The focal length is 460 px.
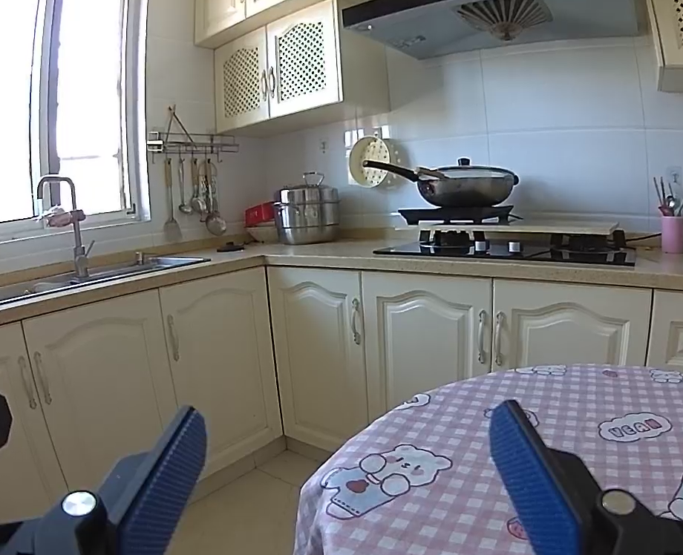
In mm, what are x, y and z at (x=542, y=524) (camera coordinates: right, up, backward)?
(44, -54, -83)

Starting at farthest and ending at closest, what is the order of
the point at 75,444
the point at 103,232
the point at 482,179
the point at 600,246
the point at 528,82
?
the point at 103,232 > the point at 528,82 > the point at 482,179 > the point at 600,246 > the point at 75,444

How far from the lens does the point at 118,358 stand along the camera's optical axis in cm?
115.4

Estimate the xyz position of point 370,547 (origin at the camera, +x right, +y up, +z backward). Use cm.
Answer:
(2.1, -20.2, -30.1)

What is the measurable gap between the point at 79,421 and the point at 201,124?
4.737 ft

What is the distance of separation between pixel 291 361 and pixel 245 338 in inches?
7.45

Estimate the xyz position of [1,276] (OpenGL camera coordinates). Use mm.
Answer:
(-1222, 15, -1313)

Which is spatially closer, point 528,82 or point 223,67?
point 528,82

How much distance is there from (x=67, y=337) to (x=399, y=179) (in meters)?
1.378

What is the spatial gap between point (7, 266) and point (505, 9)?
188.6cm

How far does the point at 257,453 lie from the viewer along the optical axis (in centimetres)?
160.6

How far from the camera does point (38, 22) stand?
4.523 ft

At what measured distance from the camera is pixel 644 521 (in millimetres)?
66

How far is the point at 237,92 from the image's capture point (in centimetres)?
193.4

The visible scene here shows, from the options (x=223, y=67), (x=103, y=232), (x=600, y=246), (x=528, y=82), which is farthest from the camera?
(x=223, y=67)

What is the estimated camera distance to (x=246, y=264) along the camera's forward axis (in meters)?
1.526

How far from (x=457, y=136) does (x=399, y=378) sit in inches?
37.51

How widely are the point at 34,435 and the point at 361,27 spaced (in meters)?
1.530

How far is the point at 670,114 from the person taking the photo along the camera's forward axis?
116.0cm

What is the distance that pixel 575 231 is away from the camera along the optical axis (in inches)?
43.26

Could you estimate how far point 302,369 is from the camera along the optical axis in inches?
61.97

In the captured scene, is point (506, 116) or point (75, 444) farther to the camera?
point (506, 116)

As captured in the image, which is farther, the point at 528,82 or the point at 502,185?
the point at 528,82
